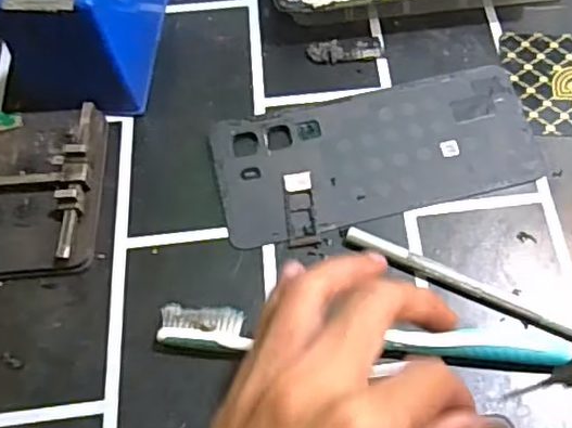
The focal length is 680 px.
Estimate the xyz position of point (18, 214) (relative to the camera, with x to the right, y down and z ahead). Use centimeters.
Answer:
(-12.7, -0.1, 34.5)

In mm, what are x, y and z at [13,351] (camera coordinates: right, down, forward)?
(-118, 59, 321)

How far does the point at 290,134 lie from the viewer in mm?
356

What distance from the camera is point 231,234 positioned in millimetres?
339

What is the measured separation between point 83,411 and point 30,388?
0.082 ft

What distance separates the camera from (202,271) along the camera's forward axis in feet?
1.088

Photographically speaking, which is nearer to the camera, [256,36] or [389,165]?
[389,165]

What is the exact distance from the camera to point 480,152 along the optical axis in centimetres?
34.4

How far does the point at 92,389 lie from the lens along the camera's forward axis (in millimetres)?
312

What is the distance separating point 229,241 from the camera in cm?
33.9

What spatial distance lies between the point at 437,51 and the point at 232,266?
170mm

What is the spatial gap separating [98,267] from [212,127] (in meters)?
0.091

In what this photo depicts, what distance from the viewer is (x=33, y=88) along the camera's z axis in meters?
0.368

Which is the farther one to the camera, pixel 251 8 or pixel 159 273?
pixel 251 8

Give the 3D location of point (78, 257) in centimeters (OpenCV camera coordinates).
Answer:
(-9.6, 1.9, 33.6)

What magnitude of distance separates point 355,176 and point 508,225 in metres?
0.080

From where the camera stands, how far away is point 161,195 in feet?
1.163

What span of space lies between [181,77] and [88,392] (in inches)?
6.78

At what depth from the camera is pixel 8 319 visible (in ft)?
1.086

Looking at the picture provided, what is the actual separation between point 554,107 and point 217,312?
207 millimetres
